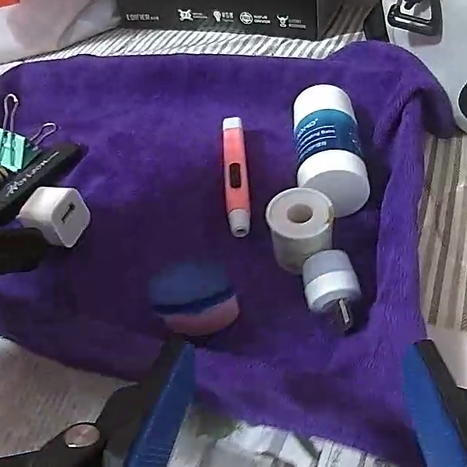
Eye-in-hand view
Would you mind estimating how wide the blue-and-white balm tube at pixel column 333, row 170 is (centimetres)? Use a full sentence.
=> The width of the blue-and-white balm tube at pixel column 333, row 170 is 3 cm.
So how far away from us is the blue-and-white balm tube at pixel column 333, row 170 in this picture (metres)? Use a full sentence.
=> The camera is separated from the blue-and-white balm tube at pixel column 333, row 170 by 0.22 m.
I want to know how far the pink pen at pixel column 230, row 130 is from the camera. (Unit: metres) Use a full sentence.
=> The pink pen at pixel column 230, row 130 appears at a camera distance of 0.27 m.
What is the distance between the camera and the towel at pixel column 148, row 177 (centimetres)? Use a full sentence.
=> The distance from the camera to the towel at pixel column 148, row 177 is 27 cm.
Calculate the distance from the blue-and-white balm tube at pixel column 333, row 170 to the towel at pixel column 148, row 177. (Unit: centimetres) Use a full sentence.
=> From the blue-and-white balm tube at pixel column 333, row 170 to the towel at pixel column 148, row 177 it is 12 cm.
